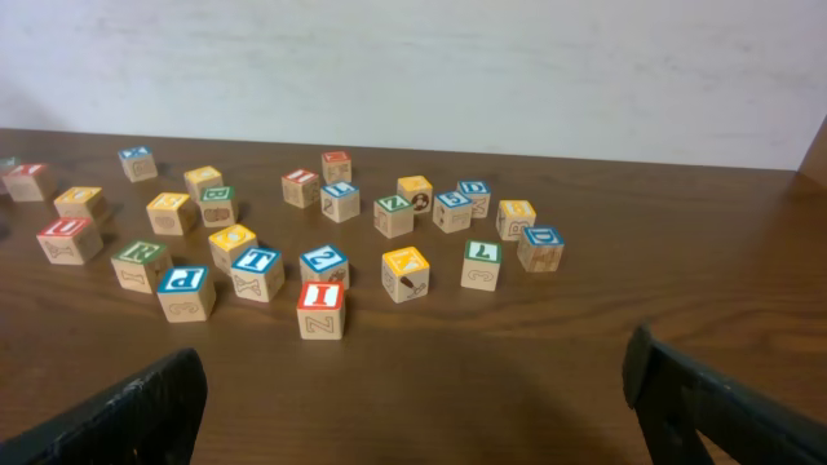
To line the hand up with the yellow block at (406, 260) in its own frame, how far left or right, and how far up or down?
Move 0.004 meters to the left and 0.090 meters down.

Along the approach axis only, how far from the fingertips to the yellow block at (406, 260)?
Looks like 0.225 meters.

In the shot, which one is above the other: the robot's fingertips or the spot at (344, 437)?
The robot's fingertips appear above the spot at (344, 437) in the shot.

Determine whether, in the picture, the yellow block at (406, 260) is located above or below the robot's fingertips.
The yellow block at (406, 260) appears above the robot's fingertips in the picture.

